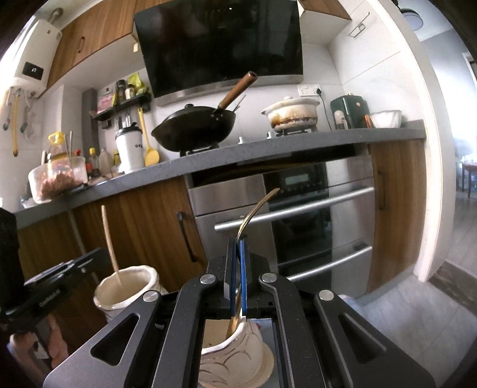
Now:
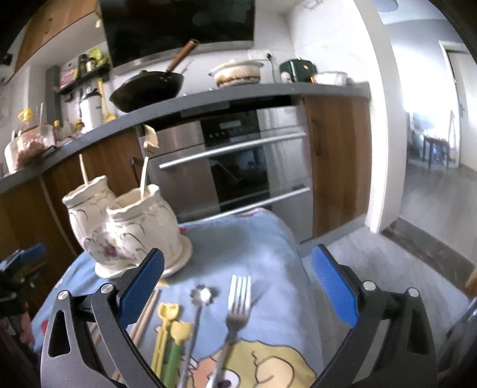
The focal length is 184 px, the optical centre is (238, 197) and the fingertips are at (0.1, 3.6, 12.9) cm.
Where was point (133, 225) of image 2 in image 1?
[216, 365]
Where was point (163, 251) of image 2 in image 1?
[246, 377]
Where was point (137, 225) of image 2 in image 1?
[222, 364]
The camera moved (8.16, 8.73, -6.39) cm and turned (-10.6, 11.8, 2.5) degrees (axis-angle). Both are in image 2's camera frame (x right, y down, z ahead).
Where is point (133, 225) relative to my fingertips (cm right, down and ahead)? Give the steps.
Same point in image 1: (216, 365)
Lens distortion: too large to triangulate
Depth: about 18.5 cm
Right of the camera: about -12.1 cm
Down from the camera: about 3.3 cm
Offset = (right, down, depth) - fingertips = (-12.1, 3.3, 18.5) - (0.1, 3.6, 12.9) = (-12.2, -0.3, 5.6) cm
Would the fingertips close on that exact spot? no
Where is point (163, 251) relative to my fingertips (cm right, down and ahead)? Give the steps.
Same point in image 1: (246, 377)
Lens distortion: too large to triangulate
Depth: about 21.0 cm
Right of the camera: about -9.4 cm
Down from the camera: about 6.8 cm
Offset = (right, down, depth) - fingertips = (-9.4, 6.8, 21.0) - (0.1, 3.6, 12.9) = (-9.5, 3.2, 8.1) cm
Would the fingertips close on that exact spot? no
